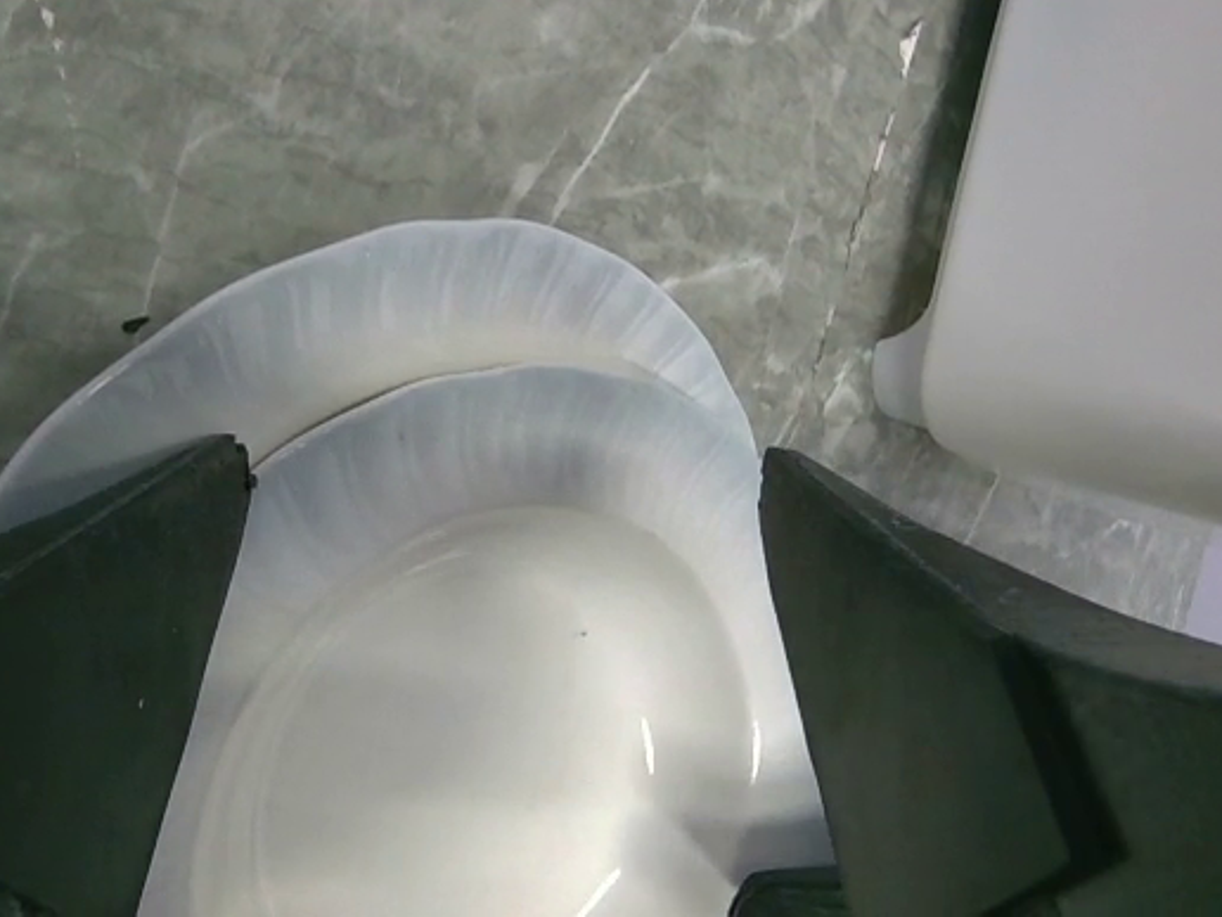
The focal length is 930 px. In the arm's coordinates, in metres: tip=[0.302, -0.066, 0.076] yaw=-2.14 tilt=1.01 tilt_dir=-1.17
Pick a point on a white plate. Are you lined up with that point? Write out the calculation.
White plate: pixel (500, 690)
Where the gripper would land if lowered straight down: (383, 431)
Gap right in the image ≈ 0.046 m
Gap up in the image ≈ -0.074 m
Image right, in the arm's axes = (cos(yaw), sin(yaw)) = (cos(-2.14), sin(-2.14)) = (-0.539, -0.842)
Image up, in the arm's axes = (-sin(yaw), cos(yaw)) = (0.842, -0.539)
Move = gap right × image right + gap up × image up = 0.046 × (-0.539, -0.842) + (-0.074) × (0.842, -0.539) = (-0.087, 0.001) m
Goal = tip + move = (0.302, -0.066) + (-0.087, 0.001) = (0.215, -0.065) m
Length of the move = √((-0.087)² + 0.001²) = 0.087 m
Lined up (within 0.02 m)? 0.087 ≥ 0.02, so no
